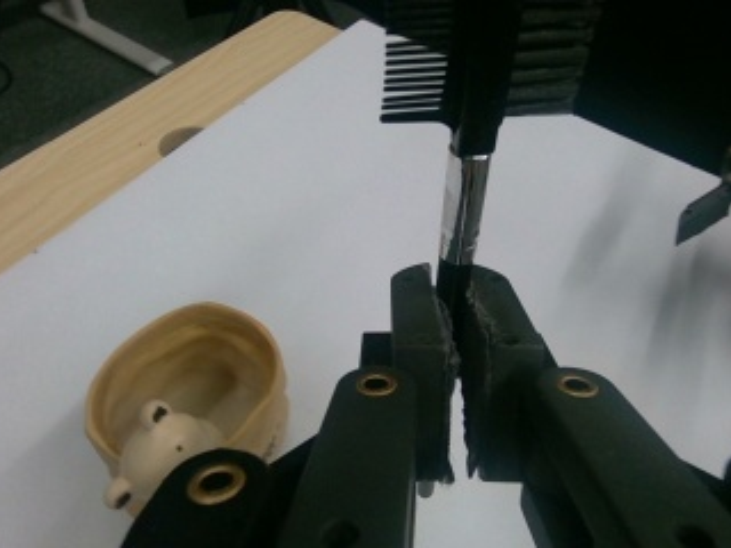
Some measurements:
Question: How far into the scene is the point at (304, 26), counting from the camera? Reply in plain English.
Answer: Estimated at 558 mm.

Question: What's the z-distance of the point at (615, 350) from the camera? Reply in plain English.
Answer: It's 329 mm away.

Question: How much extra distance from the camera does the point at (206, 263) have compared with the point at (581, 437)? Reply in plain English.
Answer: Roughly 276 mm.

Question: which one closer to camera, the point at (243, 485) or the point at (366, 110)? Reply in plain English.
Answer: It's the point at (243, 485).

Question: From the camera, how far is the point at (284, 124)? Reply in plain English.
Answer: Maybe 427 mm.

